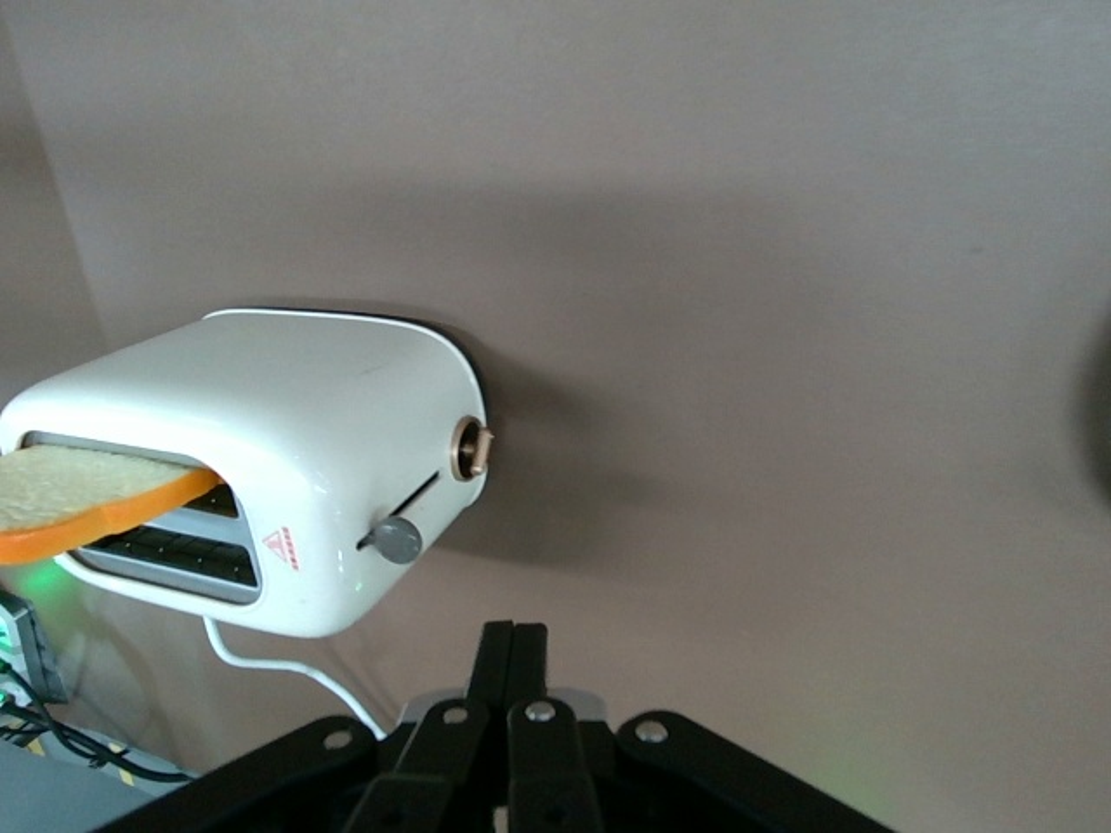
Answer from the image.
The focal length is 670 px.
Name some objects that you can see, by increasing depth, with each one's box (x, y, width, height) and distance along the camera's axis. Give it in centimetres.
- bread slice: [0, 444, 220, 120]; 28.4 cm
- white toaster: [0, 309, 491, 328]; 31.2 cm

